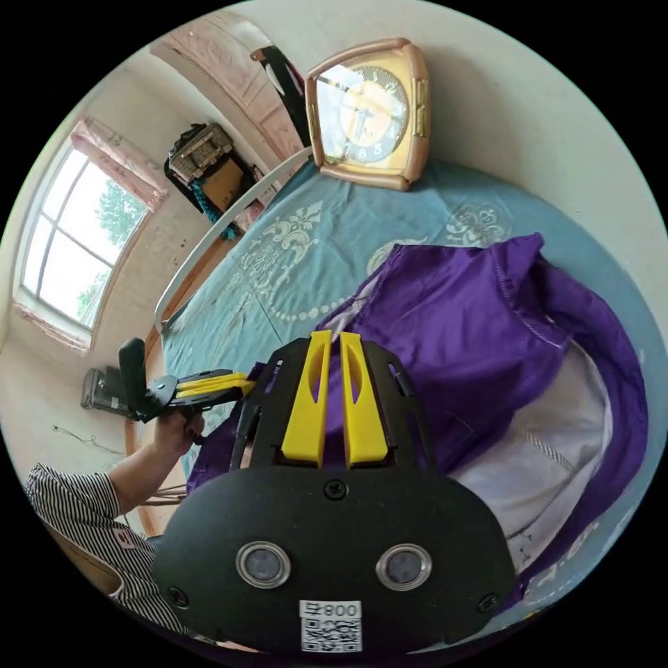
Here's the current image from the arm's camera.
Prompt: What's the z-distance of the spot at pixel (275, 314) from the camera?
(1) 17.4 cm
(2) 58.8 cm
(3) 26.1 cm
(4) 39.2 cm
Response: 4

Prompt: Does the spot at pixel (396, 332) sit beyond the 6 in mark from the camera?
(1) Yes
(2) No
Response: 1

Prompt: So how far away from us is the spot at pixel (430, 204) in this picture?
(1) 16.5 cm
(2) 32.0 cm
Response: 2

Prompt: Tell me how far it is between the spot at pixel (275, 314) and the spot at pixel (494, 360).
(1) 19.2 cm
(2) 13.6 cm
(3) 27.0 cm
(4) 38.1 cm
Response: 4

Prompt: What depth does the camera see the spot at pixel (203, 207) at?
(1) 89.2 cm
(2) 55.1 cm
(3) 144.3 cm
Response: 3

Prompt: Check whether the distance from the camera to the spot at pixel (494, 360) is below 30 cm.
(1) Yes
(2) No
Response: 1

